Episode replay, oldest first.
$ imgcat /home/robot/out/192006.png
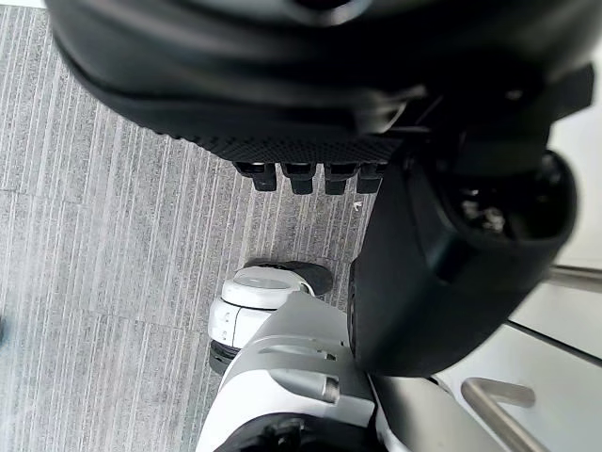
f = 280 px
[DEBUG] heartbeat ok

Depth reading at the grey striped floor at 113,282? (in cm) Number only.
62.3
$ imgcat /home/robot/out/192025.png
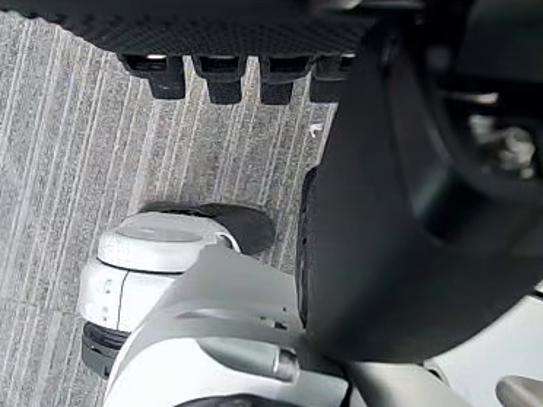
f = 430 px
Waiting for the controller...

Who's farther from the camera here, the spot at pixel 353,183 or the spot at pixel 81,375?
spot at pixel 81,375
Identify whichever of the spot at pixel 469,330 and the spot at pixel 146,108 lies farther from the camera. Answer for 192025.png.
spot at pixel 146,108
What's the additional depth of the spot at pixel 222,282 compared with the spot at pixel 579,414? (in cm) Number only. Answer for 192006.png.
50.6
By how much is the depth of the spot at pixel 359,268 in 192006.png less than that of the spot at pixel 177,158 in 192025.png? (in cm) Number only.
53.0
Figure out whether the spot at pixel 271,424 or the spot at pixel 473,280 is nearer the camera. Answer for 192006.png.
spot at pixel 473,280
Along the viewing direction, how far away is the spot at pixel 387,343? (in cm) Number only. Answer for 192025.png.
7.3
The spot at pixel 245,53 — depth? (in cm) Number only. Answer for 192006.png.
3.8
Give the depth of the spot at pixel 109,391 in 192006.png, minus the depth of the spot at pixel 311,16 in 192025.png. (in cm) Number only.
58.2
